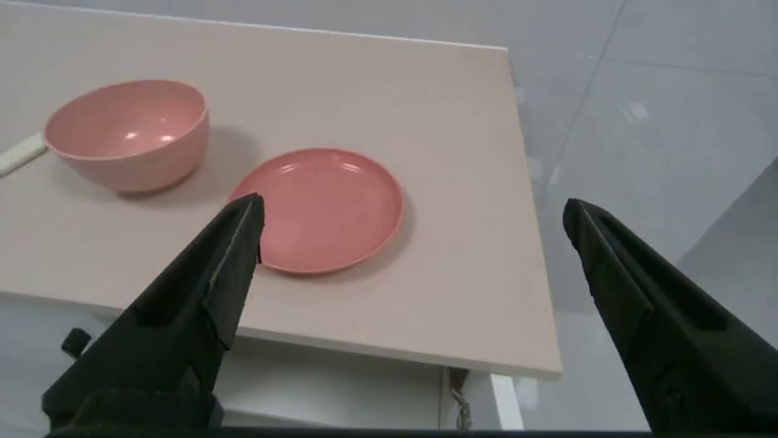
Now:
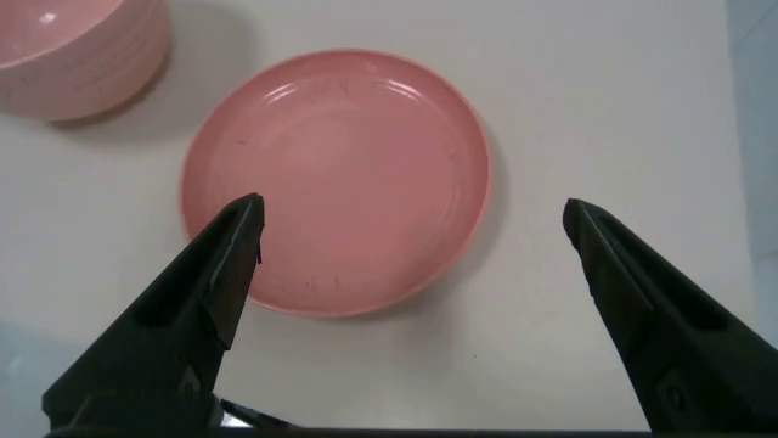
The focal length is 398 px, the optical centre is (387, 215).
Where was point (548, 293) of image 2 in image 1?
[448, 268]
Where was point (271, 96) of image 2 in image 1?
[275, 175]
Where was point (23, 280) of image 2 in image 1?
[120, 284]
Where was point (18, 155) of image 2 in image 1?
[102, 217]
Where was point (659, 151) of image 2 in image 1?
[504, 196]
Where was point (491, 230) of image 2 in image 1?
[413, 240]
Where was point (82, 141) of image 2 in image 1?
[146, 207]
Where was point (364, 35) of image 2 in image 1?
[325, 144]
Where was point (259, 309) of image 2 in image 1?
[279, 288]
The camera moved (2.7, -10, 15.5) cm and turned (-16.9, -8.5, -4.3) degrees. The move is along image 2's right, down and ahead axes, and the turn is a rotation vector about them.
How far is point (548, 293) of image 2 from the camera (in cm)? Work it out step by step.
In image 1: (448, 268)
Lens distortion: small
With the camera's turn undone = (448, 268) rotated by (16.9, 8.5, 4.3) degrees = (511, 156)
Shift in y = 156 - 293 = -137 px
Pixels from centre = 156 - 215 = -59 px
Depth = (focal length × move down - pixels from centre × move ahead) / shift = (398 × (-10) - (-59) × 15.5) / (-137) = (-3980 - (-914.5)) / (-137) = -3065.5 / (-137) = 22.4 cm
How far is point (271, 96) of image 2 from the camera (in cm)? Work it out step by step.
In image 1: (275, 175)
Lens distortion: small
With the camera's turn undone = (275, 175) rotated by (16.9, 8.5, 4.3) degrees = (339, 45)
Shift in x = 339 - 271 = 68 px
Pixels from centre = 339 - 387 = -48 px
Depth = (focal length × move right - pixels from centre × move ahead) / shift = (398 × 2.7 - (-48) × 15.5) / 68 = (1074.6 - (-744)) / 68 = 1818.6 / 68 = 26.7 cm
